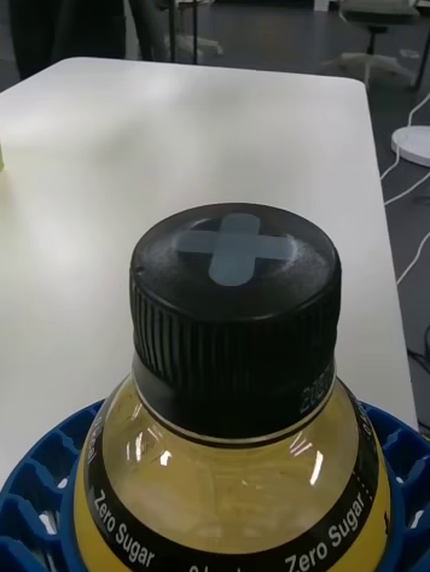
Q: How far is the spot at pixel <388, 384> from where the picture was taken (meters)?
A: 0.320
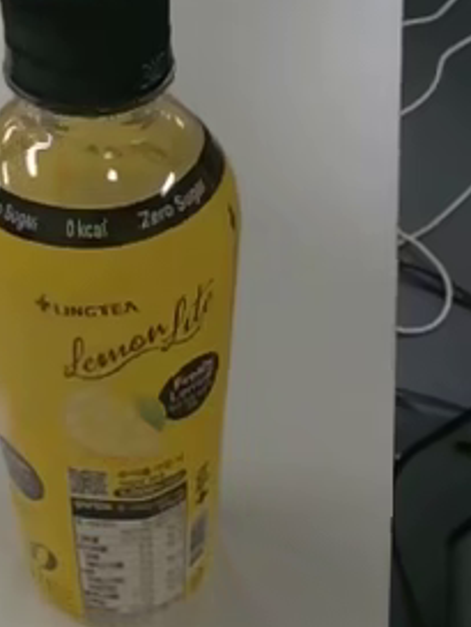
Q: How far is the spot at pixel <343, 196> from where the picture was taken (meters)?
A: 0.456
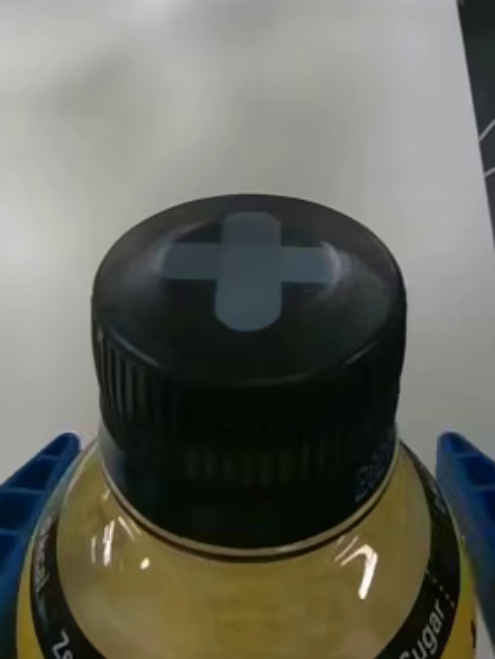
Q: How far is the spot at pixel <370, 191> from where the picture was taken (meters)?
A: 0.468
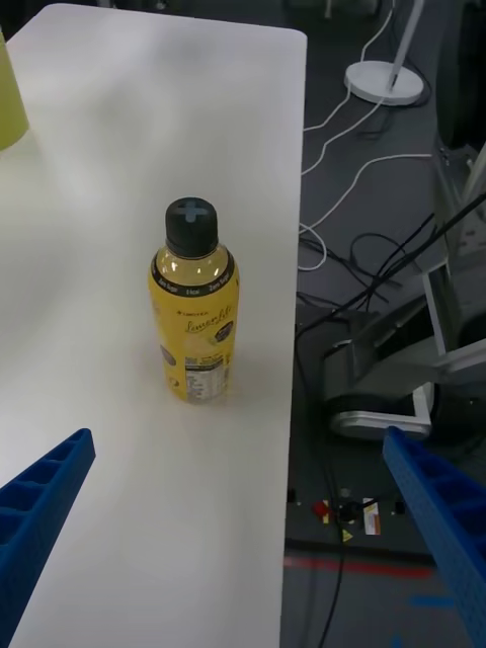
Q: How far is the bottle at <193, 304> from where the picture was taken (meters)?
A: 0.251
